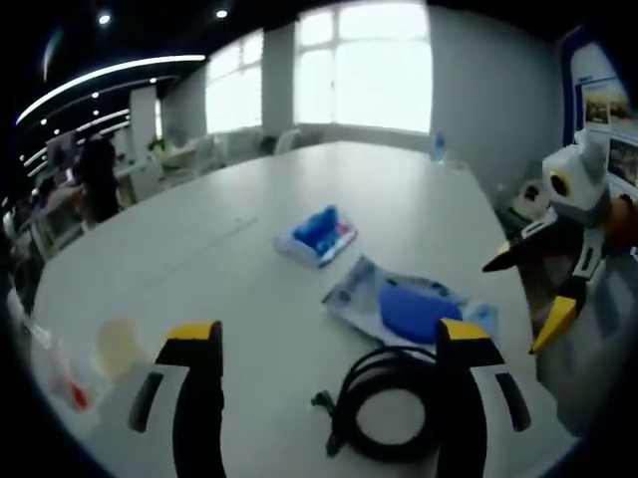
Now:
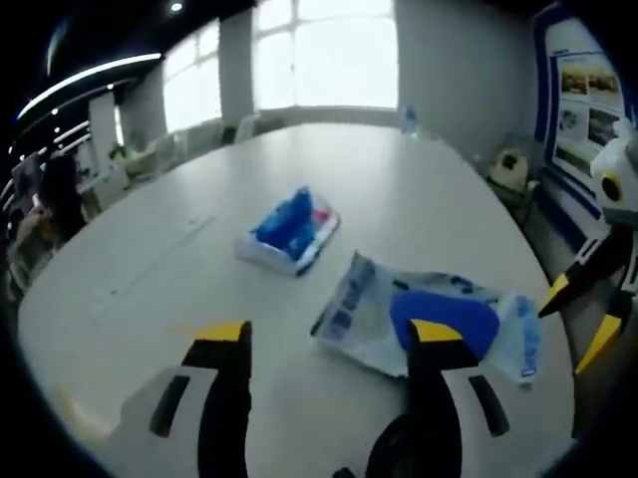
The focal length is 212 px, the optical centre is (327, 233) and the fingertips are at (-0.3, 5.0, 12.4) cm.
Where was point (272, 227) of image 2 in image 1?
[304, 232]
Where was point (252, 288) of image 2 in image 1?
[287, 273]
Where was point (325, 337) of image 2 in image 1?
[331, 305]
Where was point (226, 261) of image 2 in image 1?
[268, 253]
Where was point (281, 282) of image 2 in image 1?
[308, 271]
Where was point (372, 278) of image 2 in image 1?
[370, 274]
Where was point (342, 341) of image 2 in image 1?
[342, 310]
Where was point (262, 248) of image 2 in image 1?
[297, 245]
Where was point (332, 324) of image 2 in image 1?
[337, 299]
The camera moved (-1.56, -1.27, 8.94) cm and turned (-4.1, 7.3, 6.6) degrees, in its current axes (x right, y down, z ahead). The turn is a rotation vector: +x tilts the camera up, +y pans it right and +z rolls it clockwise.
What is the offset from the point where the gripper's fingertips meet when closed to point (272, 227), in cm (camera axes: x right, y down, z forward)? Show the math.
Match in image 1: (304, 232)
Lens distortion: small
With the camera's turn undone = (304, 232) rotated by (4.1, -7.3, -6.6) degrees = (275, 221)
Parallax in y = 221 - 227 = -6 px, too small to triangulate
Depth ≈ 23.8 cm
Right of the camera = (x - centre x) * depth / focal length = (272 - 327) * 23.8 / 212 = -6.2 cm
Down from the camera = (y - centre y) * depth / focal length = (227 - 233) * 23.8 / 212 = -0.7 cm
Offset = (right, down, depth) - fingertips = (-6.2, -0.7, 23.8) - (-0.3, 5.0, 12.4) = (-5.9, -5.7, 11.4) cm
Would closing now pinch that exact spot? no
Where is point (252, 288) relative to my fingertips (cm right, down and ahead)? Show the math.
Match in image 1: (287, 273)
Lens distortion: too large to triangulate
Depth ≈ 21.0 cm
Right of the camera ≈ -8.0 cm
Down from the camera ≈ 5.9 cm
Offset = (right, down, depth) - fingertips = (-8.0, 5.9, 21.0) - (-0.3, 5.0, 12.4) = (-7.7, 0.9, 8.6) cm
Would closing now pinch that exact spot? no
